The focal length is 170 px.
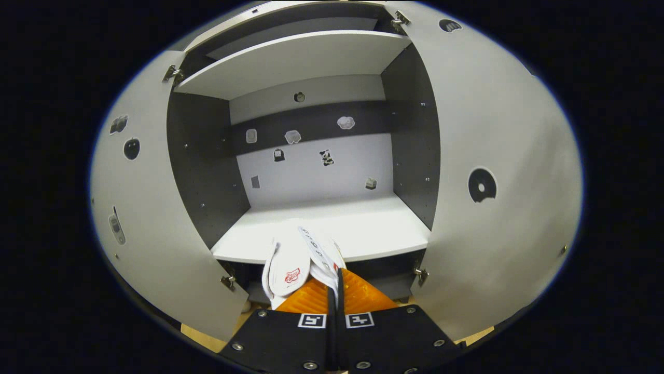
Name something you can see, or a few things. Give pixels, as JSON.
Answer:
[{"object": "white canvas shoe", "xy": [303, 254]}, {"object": "shoe cabinet", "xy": [322, 229]}]

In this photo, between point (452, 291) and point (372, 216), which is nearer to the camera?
point (452, 291)

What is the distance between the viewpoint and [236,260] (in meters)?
0.29

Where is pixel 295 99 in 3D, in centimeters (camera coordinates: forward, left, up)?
(42.3, 11.2, 31.7)

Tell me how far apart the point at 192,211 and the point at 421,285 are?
0.56 m

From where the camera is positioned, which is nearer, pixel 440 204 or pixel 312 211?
pixel 440 204

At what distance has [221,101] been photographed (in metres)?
0.37

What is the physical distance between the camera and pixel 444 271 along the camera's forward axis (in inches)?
7.73

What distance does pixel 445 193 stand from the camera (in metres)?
0.20

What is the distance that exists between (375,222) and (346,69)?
1.642ft

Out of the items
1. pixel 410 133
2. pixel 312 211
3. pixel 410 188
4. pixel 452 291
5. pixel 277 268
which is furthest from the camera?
pixel 312 211

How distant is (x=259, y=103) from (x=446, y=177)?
547 millimetres

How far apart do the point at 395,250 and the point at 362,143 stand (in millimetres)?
350

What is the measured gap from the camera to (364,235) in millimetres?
335

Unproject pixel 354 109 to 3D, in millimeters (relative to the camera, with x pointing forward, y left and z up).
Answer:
(440, -64, 278)

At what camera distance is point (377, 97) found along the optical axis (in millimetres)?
423

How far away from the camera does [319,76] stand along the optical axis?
0.41m

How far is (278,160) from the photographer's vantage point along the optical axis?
48.5 cm
